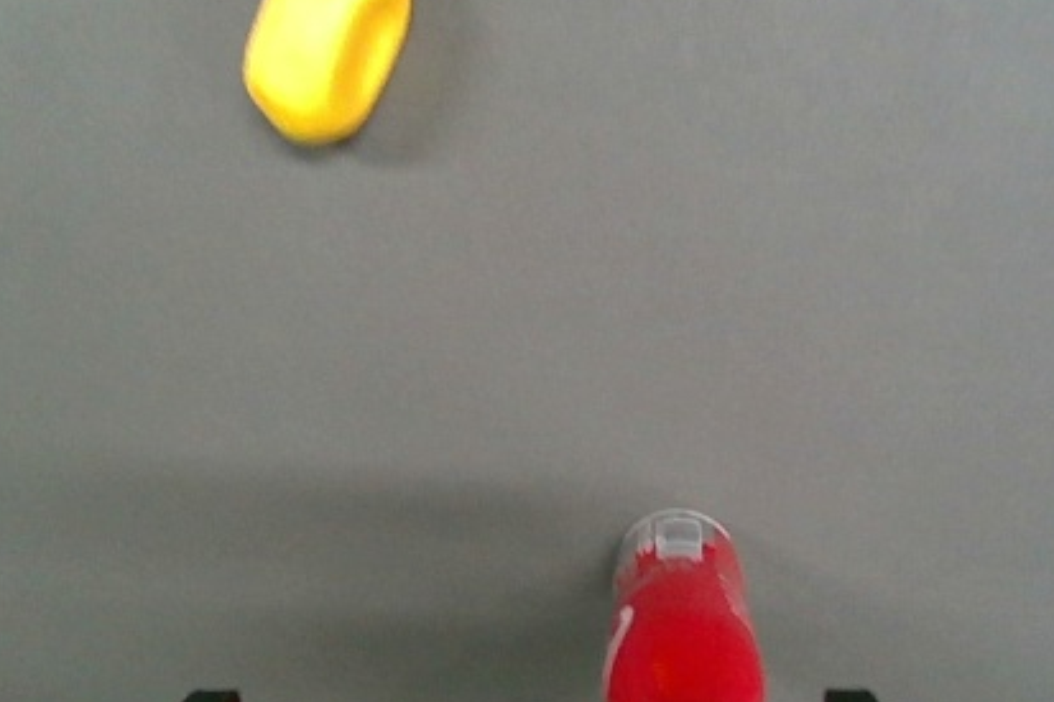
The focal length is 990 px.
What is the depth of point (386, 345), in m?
0.399
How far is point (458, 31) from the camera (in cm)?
37.5
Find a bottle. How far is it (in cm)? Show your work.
Location: (682, 652)
Edge pixels: (606, 700), (761, 700)
Apparent size = 761 − 606 = 155 px
True size ≈ 4.5 cm
Depth = focal length × true size / apparent size = 990 × 4.5 / 155 = 28.7 cm
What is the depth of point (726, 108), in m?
0.376
